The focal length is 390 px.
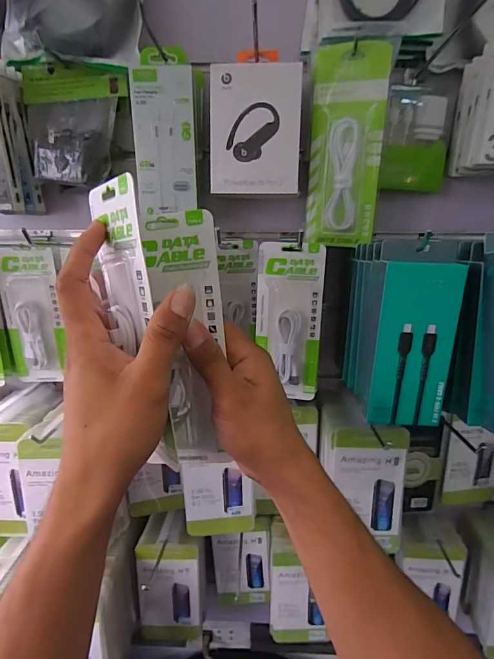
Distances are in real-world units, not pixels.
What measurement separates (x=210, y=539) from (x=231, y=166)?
0.552 metres

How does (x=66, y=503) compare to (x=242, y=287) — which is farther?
(x=242, y=287)

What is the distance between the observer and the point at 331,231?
45.5 centimetres

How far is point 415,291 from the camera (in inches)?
13.42

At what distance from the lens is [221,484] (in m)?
0.506

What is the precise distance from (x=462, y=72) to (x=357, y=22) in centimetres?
13.7

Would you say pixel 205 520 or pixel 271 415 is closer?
pixel 271 415

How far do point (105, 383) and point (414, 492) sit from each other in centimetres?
52.3

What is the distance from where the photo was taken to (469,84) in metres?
0.431

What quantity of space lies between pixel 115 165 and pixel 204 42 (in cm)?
19.2

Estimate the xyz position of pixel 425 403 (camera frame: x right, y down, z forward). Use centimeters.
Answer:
(17.0, 7.1, 37.0)

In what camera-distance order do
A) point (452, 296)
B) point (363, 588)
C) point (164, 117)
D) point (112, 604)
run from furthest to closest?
point (112, 604) → point (164, 117) → point (452, 296) → point (363, 588)

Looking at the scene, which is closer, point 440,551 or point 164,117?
point 164,117

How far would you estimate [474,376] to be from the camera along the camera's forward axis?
356mm

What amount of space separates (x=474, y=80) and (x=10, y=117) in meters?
0.524

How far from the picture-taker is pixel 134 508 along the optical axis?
0.565m

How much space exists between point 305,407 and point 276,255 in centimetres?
21.0

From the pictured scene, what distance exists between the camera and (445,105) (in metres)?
0.458

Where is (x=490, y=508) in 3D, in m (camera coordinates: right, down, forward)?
(0.386, 0.284, 0.615)

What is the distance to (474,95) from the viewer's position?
16.49 inches

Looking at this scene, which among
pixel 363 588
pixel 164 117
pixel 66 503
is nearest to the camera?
pixel 66 503

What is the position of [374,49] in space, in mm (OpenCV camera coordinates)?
(126, -277, 384)

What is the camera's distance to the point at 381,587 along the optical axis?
10.42 inches
